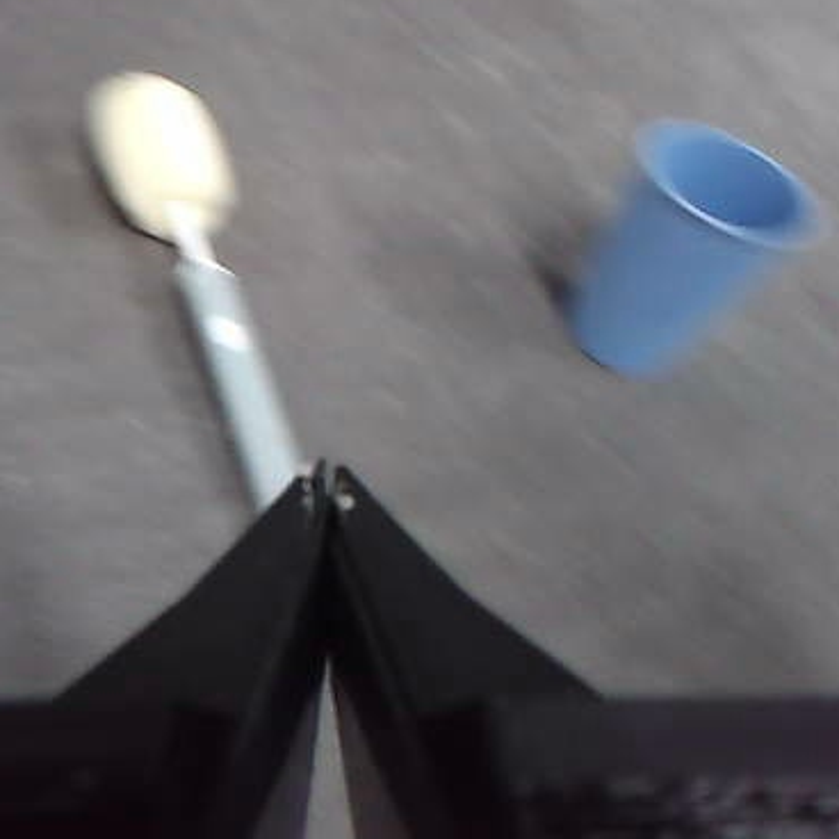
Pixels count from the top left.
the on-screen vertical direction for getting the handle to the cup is up
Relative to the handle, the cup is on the right in the image.
